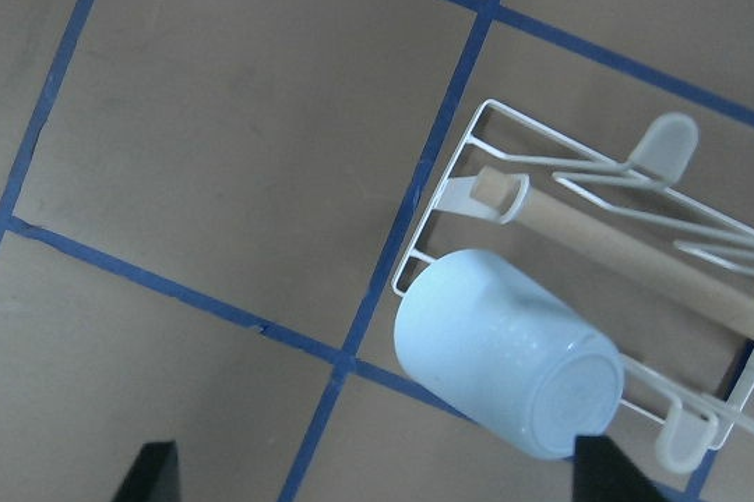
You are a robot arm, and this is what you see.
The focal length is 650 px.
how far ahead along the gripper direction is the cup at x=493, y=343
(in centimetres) 11.4 cm
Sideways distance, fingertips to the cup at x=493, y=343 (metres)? 0.059 m right
